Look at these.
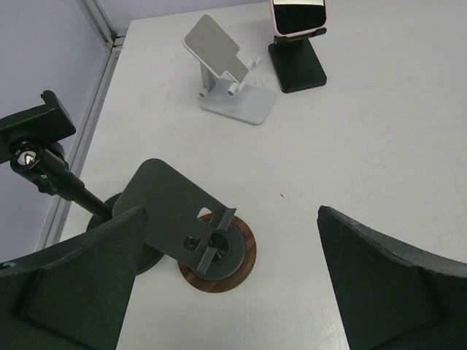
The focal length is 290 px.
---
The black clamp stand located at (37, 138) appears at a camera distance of 234 millimetres.
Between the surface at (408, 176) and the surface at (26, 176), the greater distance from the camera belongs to the surface at (408, 176).
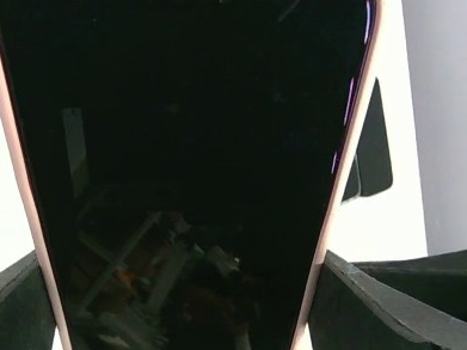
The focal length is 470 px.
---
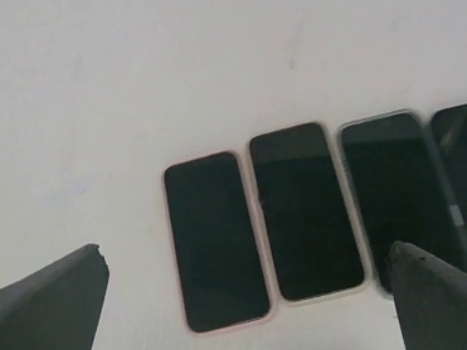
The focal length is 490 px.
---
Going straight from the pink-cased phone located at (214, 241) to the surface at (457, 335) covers 313 millimetres.
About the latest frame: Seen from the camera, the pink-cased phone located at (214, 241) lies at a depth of 403 millimetres.
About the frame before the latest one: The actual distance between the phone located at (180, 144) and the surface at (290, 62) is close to 28 millimetres.
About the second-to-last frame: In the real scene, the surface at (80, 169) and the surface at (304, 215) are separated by 53 millimetres, point to point.
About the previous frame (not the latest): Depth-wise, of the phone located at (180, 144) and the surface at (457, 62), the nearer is the phone located at (180, 144).
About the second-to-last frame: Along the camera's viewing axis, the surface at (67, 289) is 120 millimetres out.
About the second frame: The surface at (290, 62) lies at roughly 92 millimetres from the camera.
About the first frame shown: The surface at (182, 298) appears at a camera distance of 317 millimetres.
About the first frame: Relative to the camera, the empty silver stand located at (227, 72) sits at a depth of 378 millimetres.
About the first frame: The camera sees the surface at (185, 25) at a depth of 571 millimetres.
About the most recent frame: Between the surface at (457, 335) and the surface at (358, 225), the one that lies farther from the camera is the surface at (358, 225).
